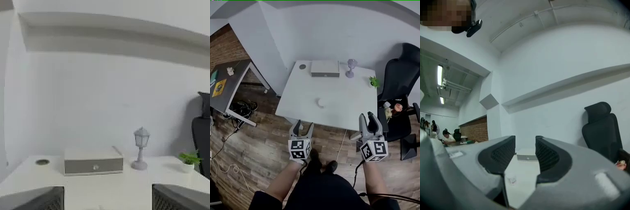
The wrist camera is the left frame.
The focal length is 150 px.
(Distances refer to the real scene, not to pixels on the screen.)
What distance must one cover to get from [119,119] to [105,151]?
24.3cm

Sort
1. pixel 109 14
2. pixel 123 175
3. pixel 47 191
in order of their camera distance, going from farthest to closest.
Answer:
pixel 109 14, pixel 123 175, pixel 47 191

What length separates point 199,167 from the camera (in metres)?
0.70

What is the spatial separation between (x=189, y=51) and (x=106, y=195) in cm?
98.3

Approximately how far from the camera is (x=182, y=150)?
0.90m

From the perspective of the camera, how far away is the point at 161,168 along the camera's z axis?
2.121 feet

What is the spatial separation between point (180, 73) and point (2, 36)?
1.02 m

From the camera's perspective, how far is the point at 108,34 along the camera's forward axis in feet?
2.76

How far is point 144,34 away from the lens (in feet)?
2.83

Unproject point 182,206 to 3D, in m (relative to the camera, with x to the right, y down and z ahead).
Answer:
(0.045, 0.059, 0.070)

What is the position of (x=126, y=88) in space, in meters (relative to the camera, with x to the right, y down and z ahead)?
(0.126, -0.098, 0.855)

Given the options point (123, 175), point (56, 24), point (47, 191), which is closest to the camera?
point (47, 191)

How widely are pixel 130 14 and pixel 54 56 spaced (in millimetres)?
472

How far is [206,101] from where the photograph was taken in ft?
2.52

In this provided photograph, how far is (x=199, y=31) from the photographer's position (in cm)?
72.5

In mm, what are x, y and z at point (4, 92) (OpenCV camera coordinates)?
(-453, -60, 600)

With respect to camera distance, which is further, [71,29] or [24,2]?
[71,29]

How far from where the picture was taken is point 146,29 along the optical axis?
2.591ft

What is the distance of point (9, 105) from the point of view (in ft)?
2.11

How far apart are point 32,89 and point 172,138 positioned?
35.60 inches

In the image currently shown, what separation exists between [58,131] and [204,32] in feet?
3.39

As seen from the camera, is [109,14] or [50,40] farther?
[50,40]
